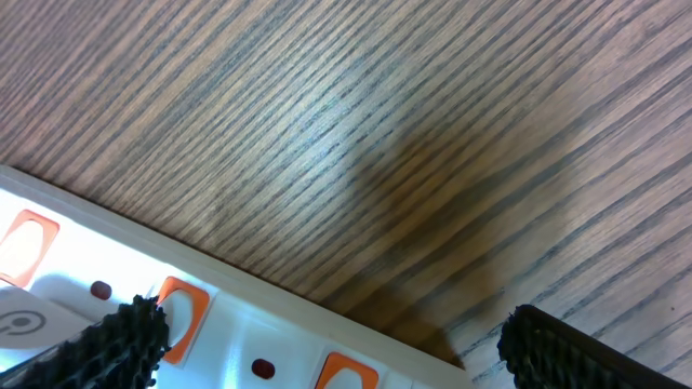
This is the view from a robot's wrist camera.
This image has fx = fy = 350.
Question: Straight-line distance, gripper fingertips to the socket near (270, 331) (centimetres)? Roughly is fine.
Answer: 2 centimetres

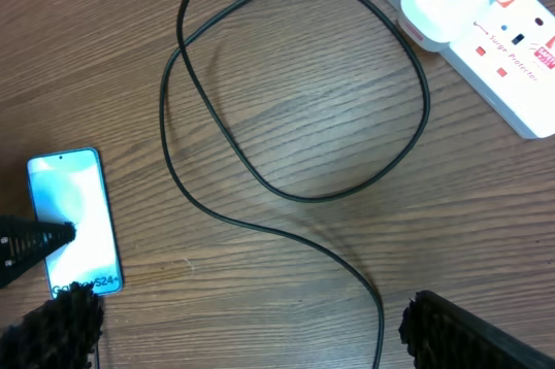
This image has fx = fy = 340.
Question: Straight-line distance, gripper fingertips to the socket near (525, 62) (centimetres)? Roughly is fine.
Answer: 28 centimetres

